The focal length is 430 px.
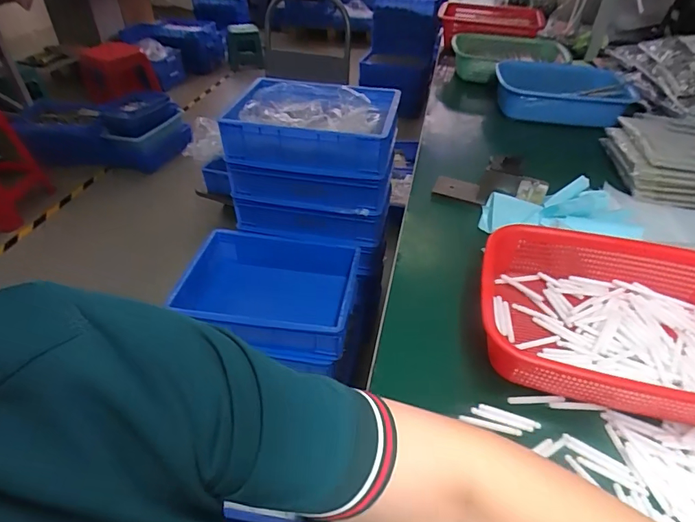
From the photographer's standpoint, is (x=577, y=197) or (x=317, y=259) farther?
(x=317, y=259)

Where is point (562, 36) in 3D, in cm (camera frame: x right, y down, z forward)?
(65.5, -68.6, 132.5)

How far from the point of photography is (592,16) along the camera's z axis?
125.5 centimetres

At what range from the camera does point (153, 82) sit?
2374mm

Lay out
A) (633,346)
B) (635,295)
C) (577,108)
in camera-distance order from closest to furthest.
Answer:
(633,346) → (635,295) → (577,108)

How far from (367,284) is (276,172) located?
1.326ft

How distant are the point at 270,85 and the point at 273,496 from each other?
3.783 ft

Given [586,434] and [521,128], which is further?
[521,128]

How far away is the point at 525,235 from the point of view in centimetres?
53.3

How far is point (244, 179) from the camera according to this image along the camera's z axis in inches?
43.72

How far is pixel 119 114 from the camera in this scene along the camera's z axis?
2.109 meters

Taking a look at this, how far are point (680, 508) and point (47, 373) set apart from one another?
469mm

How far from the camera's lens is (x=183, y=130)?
229.9cm

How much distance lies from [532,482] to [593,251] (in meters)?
0.362

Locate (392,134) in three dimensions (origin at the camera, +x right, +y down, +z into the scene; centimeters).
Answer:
(11.4, -32.0, 110.4)

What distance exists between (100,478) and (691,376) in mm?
513

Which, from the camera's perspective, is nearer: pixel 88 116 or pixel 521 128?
pixel 521 128

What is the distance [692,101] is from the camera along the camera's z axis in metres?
0.840

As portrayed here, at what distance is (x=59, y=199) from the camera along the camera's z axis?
2053 mm

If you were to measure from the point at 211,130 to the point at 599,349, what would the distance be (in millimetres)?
1675

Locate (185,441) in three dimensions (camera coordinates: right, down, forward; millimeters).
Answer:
(-72, 81, 193)

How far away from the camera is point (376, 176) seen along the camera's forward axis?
101.3 centimetres

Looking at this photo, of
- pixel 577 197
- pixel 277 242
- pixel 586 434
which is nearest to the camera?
pixel 586 434
